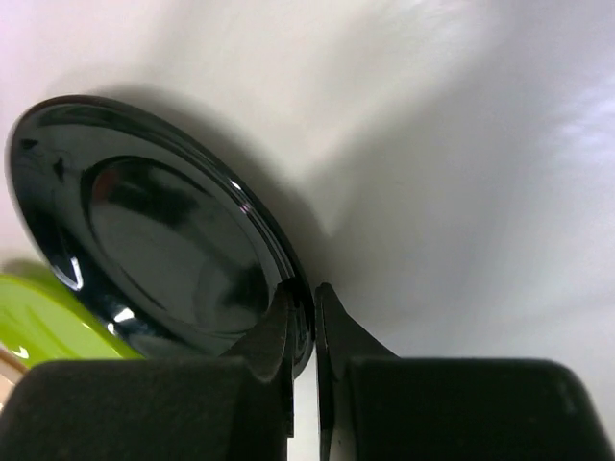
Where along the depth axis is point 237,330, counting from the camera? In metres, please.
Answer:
Roughly 0.174 m from the viewpoint.
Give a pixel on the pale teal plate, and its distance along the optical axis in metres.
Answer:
I can't find the pale teal plate in this picture.
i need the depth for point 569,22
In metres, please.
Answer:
Approximately 0.077 m.
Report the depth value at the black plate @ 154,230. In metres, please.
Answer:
It's about 0.157 m away.
